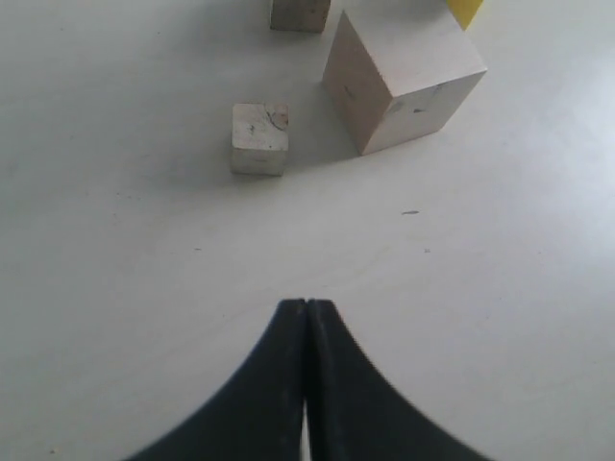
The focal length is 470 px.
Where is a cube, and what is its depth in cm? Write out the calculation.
Location: (259, 124)
Edge pixels: (259, 173), (261, 103)
Span in pixels = sqrt((261 - 259)**2 + (173 - 103)**2) = 70 px
Actual span ~ 5.2 cm
Depth = focal length * actual span / span in pixels = 470 * 5.2 / 70 = 34.9 cm
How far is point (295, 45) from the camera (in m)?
0.421
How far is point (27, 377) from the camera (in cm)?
28.6
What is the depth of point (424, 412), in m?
0.313
